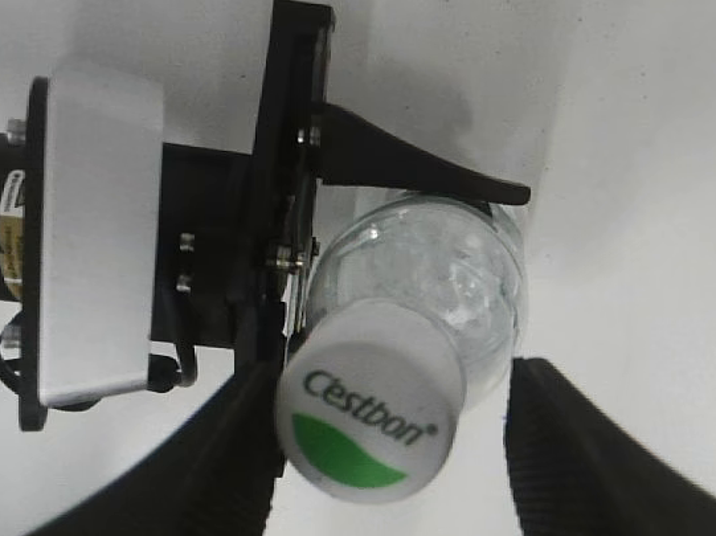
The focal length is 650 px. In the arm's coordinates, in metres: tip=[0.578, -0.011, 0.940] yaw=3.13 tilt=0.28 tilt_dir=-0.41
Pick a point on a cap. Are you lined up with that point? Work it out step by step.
Cap: pixel (371, 422)
Going straight down, the gripper lands at: (392, 408)
Offset right in the picture ≈ 0.000 m
Offset up in the picture ≈ 0.004 m
Picture right, in the arm's axes = (cos(yaw), sin(yaw)) = (cos(3.13), sin(3.13)) = (-1.000, 0.012)
Picture up, in the arm's axes = (-sin(yaw), cos(yaw)) = (-0.012, -1.000)
Move = offset right * picture right + offset up * picture up = 0.000 * (-1.000, 0.012) + 0.004 * (-0.012, -1.000) = (0.000, -0.004) m
Target = tip + move = (0.578, -0.011) + (0.000, -0.004) = (0.578, -0.015) m
Length of the move = sqrt(0.000^2 + (-0.004)^2) = 0.004 m
Lined up (within 0.02 m)? 0.004 < 0.02, so yes
